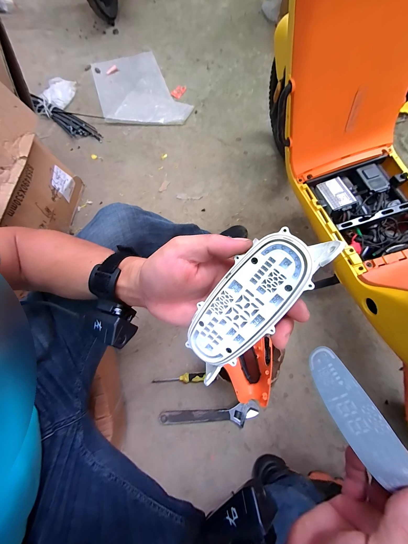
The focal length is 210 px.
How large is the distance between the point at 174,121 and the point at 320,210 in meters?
0.87

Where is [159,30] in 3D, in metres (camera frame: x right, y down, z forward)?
(-0.265, -1.451, 1.248)

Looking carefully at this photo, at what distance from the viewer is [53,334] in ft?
1.12

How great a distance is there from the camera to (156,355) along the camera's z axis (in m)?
0.70

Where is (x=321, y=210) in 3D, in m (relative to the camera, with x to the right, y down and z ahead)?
(0.334, -0.175, 0.591)

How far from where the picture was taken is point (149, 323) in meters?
0.74

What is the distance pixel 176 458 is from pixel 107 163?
1165 mm

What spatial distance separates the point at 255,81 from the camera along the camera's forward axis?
120.0 centimetres

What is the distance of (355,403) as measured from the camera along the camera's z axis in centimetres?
18.3

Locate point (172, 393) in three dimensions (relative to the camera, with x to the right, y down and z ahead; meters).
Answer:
(-0.103, 0.392, 0.672)

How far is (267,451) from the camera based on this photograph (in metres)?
0.61

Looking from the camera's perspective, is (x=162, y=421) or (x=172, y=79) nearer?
(x=162, y=421)

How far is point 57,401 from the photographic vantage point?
34.7 centimetres

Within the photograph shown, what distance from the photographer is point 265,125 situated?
1.02 m

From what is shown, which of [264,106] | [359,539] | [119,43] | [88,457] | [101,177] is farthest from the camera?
[119,43]

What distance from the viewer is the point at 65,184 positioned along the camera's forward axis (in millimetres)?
783

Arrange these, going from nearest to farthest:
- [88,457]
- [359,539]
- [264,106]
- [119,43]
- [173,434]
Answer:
1. [359,539]
2. [88,457]
3. [173,434]
4. [264,106]
5. [119,43]

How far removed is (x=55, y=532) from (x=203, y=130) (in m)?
1.33

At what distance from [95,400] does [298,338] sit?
0.64 meters

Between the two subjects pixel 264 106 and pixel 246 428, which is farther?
pixel 264 106

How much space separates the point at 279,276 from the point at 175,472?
73.4 centimetres

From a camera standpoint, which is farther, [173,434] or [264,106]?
[264,106]

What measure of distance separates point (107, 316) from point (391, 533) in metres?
0.28
